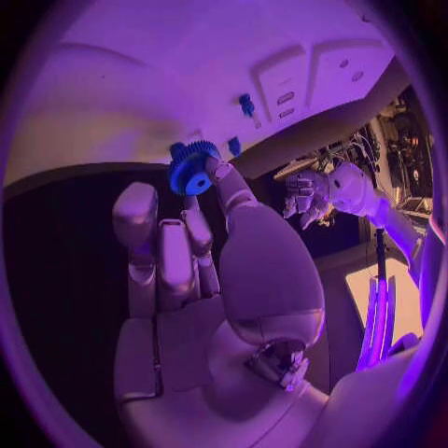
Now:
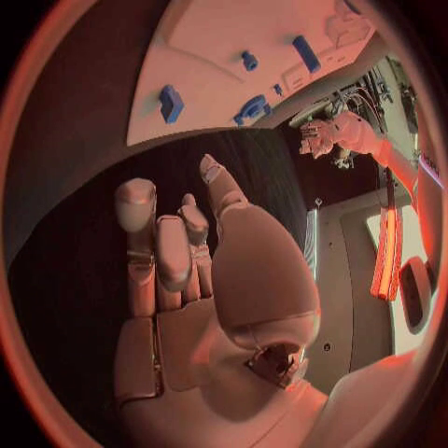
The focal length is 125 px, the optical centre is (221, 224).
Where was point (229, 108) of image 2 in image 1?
[145, 131]
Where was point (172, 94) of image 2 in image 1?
moved
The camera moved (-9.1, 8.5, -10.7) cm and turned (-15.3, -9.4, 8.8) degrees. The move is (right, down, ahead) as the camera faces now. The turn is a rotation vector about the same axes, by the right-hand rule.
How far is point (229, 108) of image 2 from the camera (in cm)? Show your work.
Same point in image 1: (145, 131)
Lens distortion: too large to triangulate
Depth by eye ~ 19.9 cm
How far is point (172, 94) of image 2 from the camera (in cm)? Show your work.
Same point in image 1: it moved, so can't triangulate
Depth by eye ~ 8.8 cm
